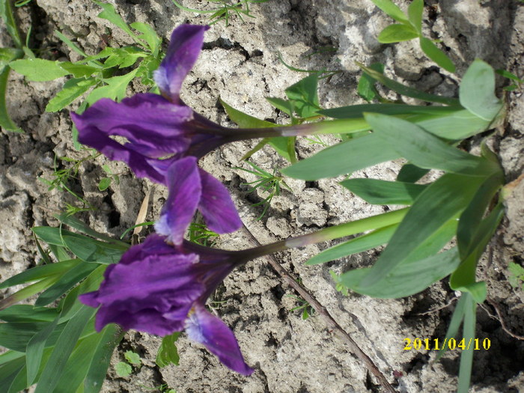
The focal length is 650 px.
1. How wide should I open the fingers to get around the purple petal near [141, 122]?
1.9 cm
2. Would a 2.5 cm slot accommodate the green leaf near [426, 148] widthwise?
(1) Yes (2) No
1
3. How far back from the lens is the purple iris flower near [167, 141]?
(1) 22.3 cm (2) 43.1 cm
1
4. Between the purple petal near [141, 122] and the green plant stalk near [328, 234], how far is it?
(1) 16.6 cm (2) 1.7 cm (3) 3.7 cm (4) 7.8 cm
4
